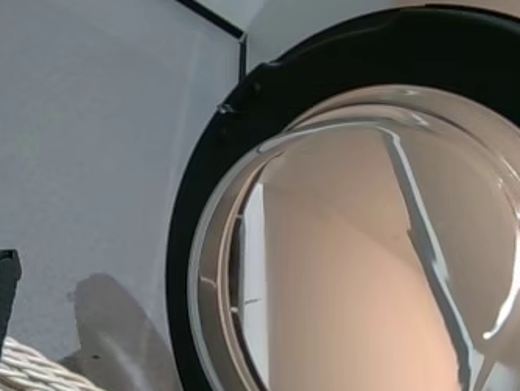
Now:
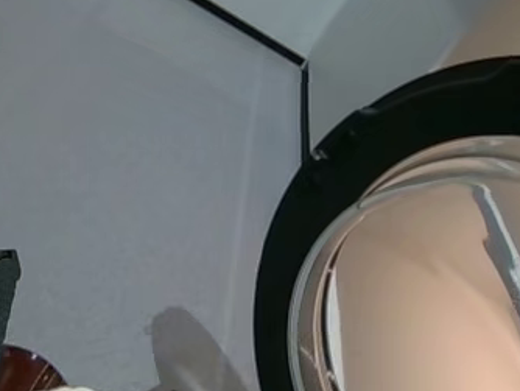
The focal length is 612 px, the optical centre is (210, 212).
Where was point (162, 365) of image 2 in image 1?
[85, 331]
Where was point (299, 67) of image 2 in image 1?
[238, 40]
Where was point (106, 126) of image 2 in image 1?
[34, 93]
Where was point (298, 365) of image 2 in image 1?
[201, 316]
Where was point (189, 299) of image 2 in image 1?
[115, 266]
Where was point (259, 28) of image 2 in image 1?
[197, 0]
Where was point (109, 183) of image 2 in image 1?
[35, 149]
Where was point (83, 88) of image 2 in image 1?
[10, 53]
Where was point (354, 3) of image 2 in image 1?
out of view
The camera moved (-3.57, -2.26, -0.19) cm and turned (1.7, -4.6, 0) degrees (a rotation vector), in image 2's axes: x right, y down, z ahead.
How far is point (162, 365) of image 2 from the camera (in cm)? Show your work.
Same point in image 1: (85, 331)
Lens distortion: small
Corrected for the turn = (85, 331) rotated by (-1.7, 4.6, 0) degrees = (135, 348)
Disparity in x = 135 - 162 = -27 px
Pixels from centre = 135 - 210 = -75 px
Depth = (focal length * move right - pixels from centre * move ahead) / disparity = (612 * (-3.57) - (-75) * (-0.19)) / (-27) = (-2184.84 - 14.25) / (-27) = -2199.09 / (-27) = 81.4 cm
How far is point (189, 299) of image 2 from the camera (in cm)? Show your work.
Same point in image 1: (115, 266)
Lens distortion: small
Corrected for the turn = (115, 266) rotated by (-1.7, 4.6, 0) degrees = (165, 284)
Disparity in x = 165 - 189 = -24 px
Pixels from centre = 165 - 210 = -45 px
Depth = (focal length * move right - pixels from centre * move ahead) / disparity = (612 * (-3.57) - (-45) * (-0.19)) / (-24) = (-2184.84 - 8.55) / (-24) = -2193.39 / (-24) = 91.4 cm
